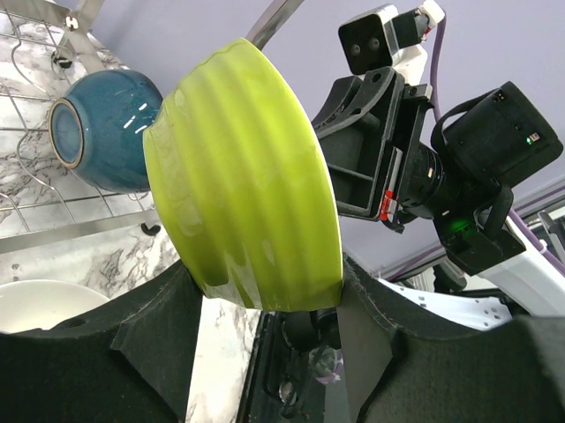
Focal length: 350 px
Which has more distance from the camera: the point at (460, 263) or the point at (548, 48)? Seen from the camera, of the point at (548, 48) and the point at (460, 263) the further one is the point at (548, 48).
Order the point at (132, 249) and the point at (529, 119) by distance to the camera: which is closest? Of the point at (132, 249) and the point at (529, 119), nearest the camera position is the point at (529, 119).
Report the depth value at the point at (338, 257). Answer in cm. In this image, the depth of the point at (338, 257) is roughly 10.7cm.
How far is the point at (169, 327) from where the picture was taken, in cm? From the viewpoint of this photo, the point at (169, 327) is 9.7cm away.
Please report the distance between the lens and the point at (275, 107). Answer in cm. The estimated depth of the point at (275, 107) from the camera is 9.3cm.
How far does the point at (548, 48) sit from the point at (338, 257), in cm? The real-world distance between the point at (338, 257) and the point at (548, 48) is approximately 59.5cm.
